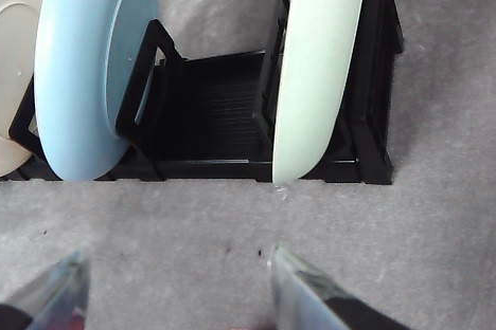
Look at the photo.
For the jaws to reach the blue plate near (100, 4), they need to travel 4.7 centimeters to the left, 6.0 centimeters up and 17.9 centimeters forward.
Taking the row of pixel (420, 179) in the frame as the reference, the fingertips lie below it.
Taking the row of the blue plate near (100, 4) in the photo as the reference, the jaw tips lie below it.
